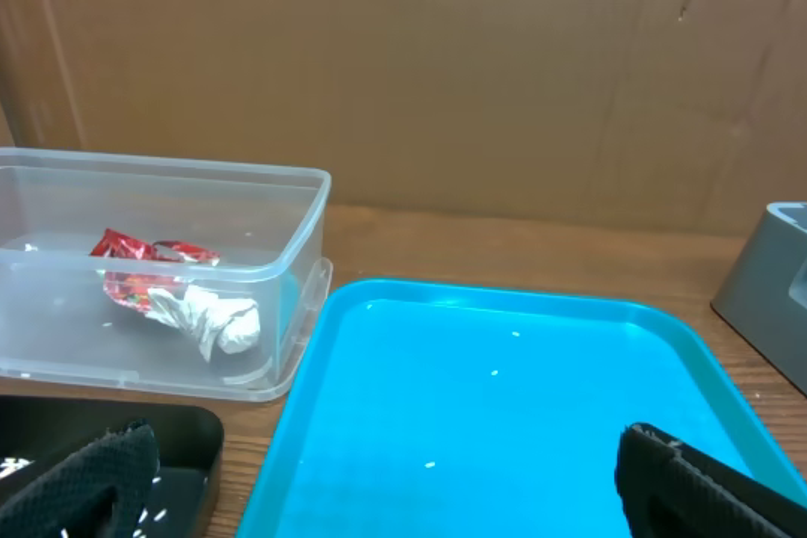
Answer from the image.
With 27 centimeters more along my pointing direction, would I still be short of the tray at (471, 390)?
no
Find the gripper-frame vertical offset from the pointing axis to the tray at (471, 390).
down 15.4 centimeters
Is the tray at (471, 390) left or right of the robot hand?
right
